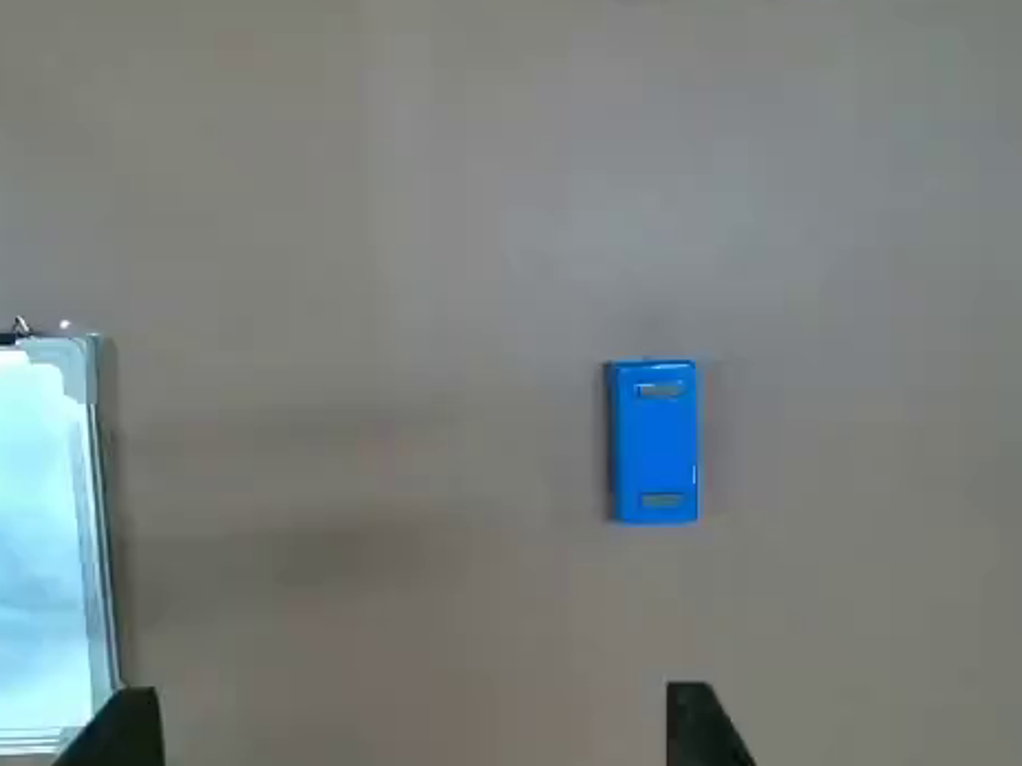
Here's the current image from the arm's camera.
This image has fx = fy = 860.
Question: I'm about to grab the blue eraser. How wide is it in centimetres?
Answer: 5.7 cm

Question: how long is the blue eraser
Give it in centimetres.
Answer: 10.8 cm

